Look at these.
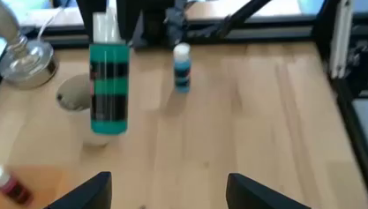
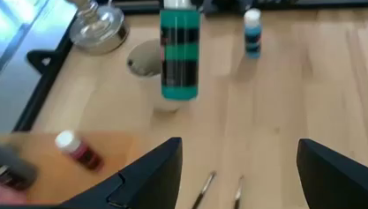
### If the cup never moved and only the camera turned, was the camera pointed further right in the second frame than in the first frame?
no

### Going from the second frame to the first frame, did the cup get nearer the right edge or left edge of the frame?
left edge

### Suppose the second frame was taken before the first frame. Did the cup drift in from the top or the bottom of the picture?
the top

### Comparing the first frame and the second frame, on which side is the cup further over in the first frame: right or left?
left

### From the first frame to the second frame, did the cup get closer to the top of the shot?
yes

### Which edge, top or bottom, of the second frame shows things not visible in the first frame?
bottom

